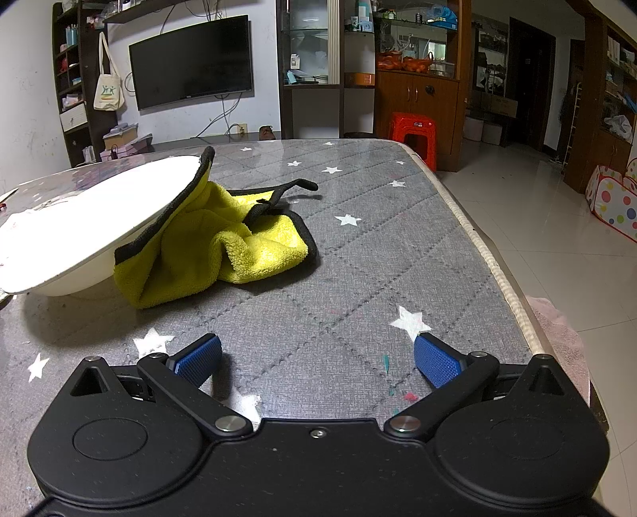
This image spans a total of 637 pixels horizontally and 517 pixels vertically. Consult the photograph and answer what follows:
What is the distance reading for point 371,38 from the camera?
1.62m

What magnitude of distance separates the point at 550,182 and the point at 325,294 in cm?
337.2

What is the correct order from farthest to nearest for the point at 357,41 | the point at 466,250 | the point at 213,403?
the point at 357,41, the point at 466,250, the point at 213,403

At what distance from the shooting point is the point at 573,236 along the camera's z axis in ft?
4.97

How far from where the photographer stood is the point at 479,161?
2.61 metres

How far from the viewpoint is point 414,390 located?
11.4cm

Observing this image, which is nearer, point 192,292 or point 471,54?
point 192,292

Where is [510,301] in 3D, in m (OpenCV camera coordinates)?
(0.118, 0.024, 0.155)

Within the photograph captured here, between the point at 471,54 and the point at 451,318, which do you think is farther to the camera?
the point at 471,54

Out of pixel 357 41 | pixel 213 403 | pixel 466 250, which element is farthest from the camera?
pixel 357 41

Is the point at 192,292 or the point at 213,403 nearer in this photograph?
the point at 213,403

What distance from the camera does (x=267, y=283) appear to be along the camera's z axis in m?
0.16

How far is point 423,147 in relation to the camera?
6.103 feet

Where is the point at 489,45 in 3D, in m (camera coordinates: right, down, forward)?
(2.201, -2.831, 2.583)

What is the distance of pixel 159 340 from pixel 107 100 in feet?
9.00

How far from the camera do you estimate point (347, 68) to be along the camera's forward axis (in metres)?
1.72

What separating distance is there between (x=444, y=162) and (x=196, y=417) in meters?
2.53

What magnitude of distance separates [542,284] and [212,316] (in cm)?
151.5

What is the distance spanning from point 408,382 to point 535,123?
4856 mm

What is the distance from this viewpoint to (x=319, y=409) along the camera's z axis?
11.0 cm

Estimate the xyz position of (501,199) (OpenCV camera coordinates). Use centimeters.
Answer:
(135.7, -48.2, 188.7)

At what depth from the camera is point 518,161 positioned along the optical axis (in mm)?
2793

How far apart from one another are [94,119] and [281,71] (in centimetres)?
167.6
